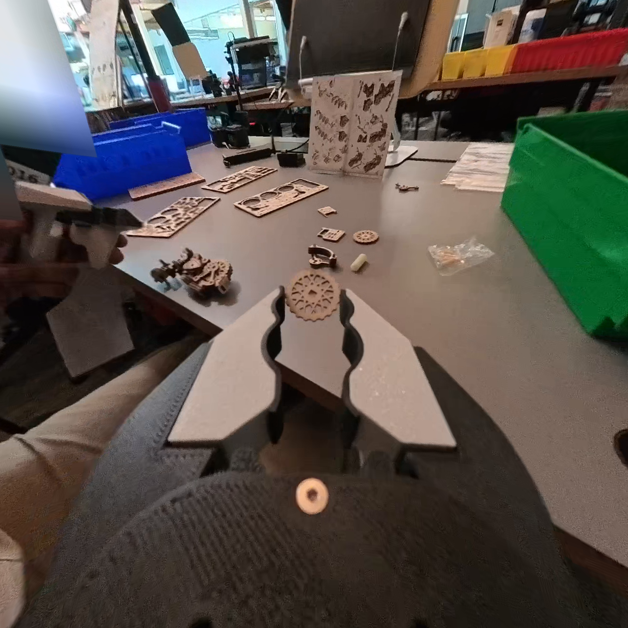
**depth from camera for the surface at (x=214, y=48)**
497 centimeters

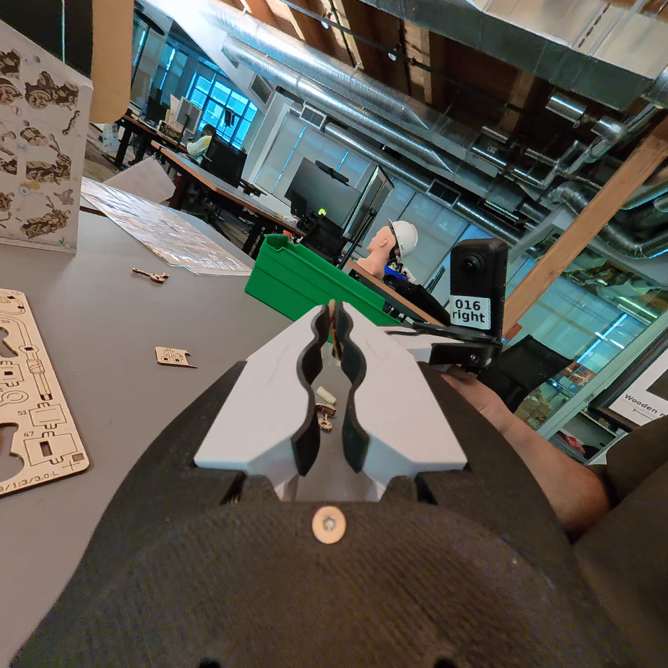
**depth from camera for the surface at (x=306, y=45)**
452 centimeters

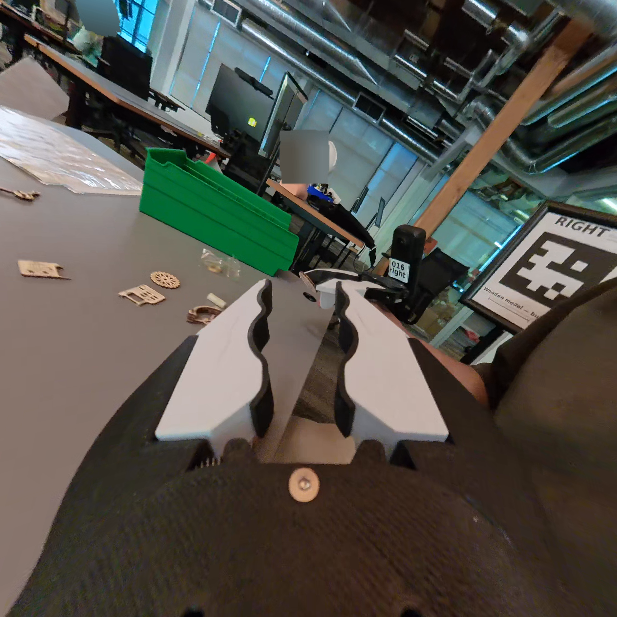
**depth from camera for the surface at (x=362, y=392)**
7 centimeters

